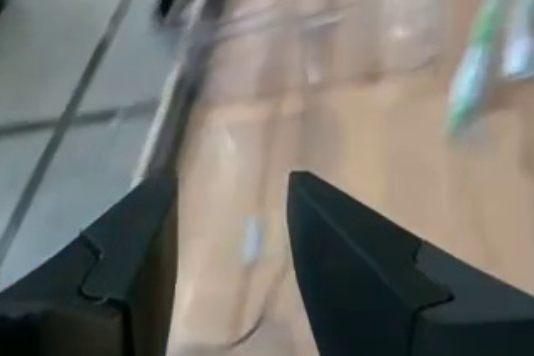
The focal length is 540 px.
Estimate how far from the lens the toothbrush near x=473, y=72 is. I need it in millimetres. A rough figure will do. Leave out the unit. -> 406
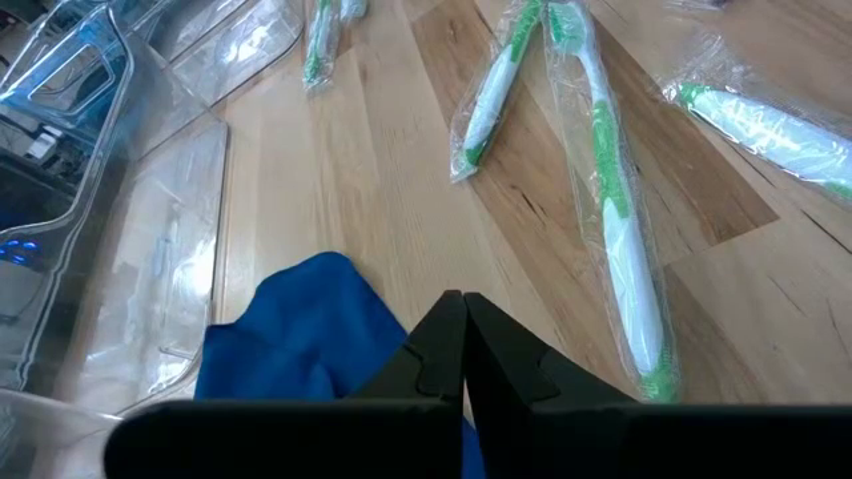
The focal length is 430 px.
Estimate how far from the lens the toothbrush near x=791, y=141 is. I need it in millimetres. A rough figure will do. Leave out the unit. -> 135
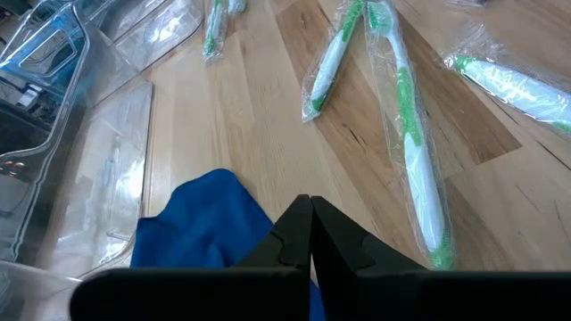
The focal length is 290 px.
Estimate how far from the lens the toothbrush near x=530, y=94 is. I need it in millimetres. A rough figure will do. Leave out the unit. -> 134
